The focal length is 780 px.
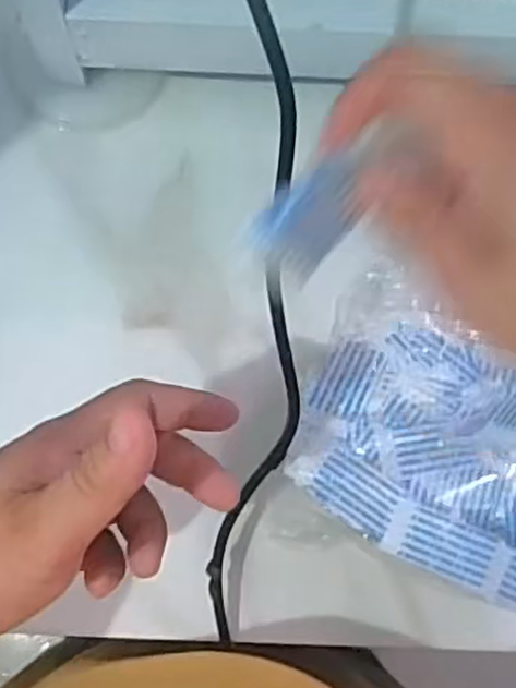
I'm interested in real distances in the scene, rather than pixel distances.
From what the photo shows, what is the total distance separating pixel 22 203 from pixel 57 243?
3.5 cm

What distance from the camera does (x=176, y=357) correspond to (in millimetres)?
490

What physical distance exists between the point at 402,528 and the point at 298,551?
64 mm

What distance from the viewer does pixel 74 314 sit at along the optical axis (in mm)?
492

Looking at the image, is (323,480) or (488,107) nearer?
(488,107)

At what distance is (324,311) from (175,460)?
0.554 ft

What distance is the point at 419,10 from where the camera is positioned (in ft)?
1.432

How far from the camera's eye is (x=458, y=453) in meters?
0.445

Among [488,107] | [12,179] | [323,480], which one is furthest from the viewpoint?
[12,179]

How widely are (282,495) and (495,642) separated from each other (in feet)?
0.478

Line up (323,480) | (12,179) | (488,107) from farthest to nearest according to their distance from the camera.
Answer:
(12,179) → (323,480) → (488,107)

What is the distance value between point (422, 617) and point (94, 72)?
1.312 ft

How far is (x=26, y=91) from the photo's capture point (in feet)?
1.654

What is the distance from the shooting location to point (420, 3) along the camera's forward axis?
0.441m

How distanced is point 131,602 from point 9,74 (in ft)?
1.133

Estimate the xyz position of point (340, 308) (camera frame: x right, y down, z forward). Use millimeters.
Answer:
(50, -22, 470)

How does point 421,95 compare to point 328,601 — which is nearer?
point 421,95

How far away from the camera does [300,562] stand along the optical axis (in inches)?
17.78

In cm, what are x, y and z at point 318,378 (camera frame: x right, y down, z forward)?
(3.5, 2.0, 45.8)

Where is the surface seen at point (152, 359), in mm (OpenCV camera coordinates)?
(-67, 10, 490)

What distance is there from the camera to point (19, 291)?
48.8 cm

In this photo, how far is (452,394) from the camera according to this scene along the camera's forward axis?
451 mm
